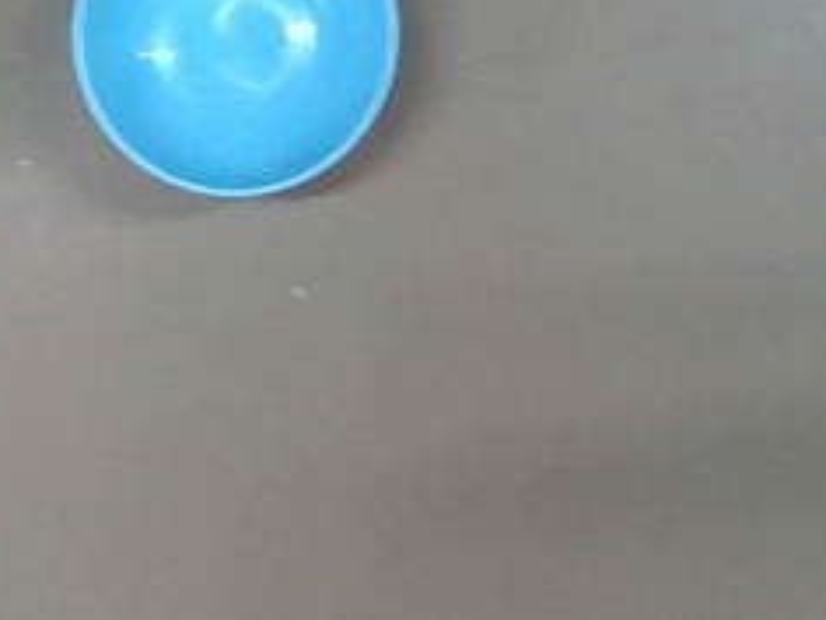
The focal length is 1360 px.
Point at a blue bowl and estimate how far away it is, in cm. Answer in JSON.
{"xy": [239, 5], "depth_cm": 60.1}
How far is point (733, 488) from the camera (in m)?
0.63
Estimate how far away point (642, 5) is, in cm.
61.4
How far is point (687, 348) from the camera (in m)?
0.63
